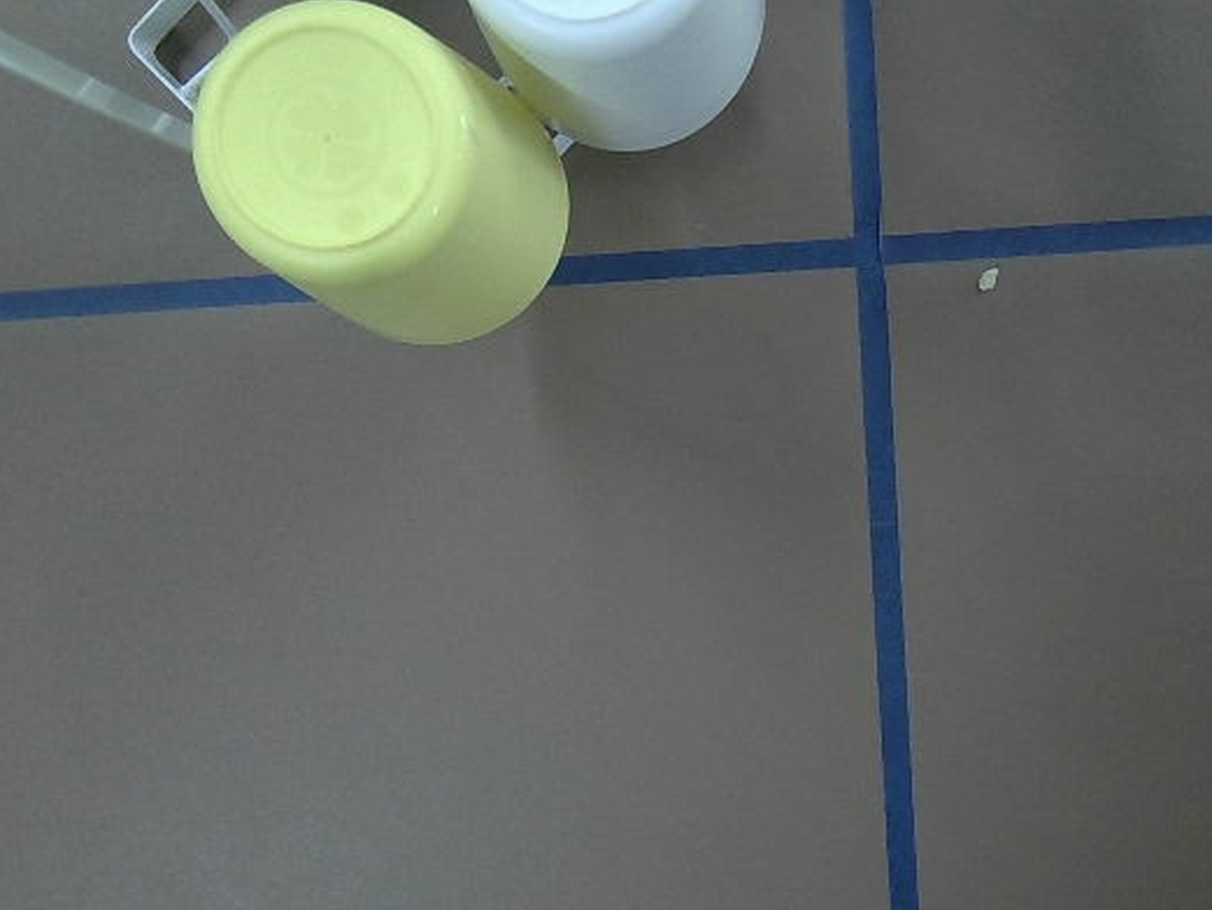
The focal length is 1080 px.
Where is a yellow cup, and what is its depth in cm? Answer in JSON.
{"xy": [361, 159], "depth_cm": 21.5}
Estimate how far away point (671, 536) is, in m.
0.37
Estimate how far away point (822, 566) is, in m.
0.37
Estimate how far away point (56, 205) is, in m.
0.38
